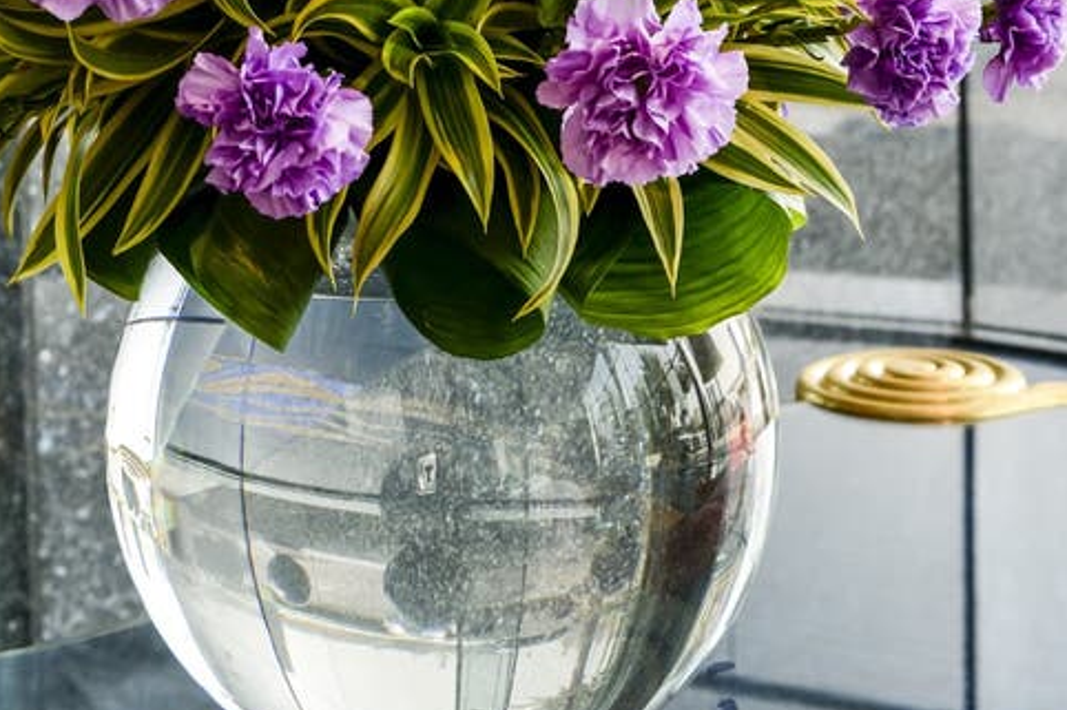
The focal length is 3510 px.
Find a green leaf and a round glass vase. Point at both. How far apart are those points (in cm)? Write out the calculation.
Green leaf: pixel (705, 268), depth ≈ 117.9 cm
Round glass vase: pixel (434, 525), depth ≈ 115.7 cm
Difference across the image ≈ 12.2 cm
Depth difference = 117.9 − 115.7 = 2.2 cm
Distance = √(difference across the image² + depth difference²) = √(12.2² + 2.2²) = 12.4 cm
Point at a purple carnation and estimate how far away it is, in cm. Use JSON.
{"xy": [640, 87], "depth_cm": 108.0}
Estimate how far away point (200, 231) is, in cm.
116.4
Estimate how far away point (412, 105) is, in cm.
115.1
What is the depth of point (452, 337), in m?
1.149
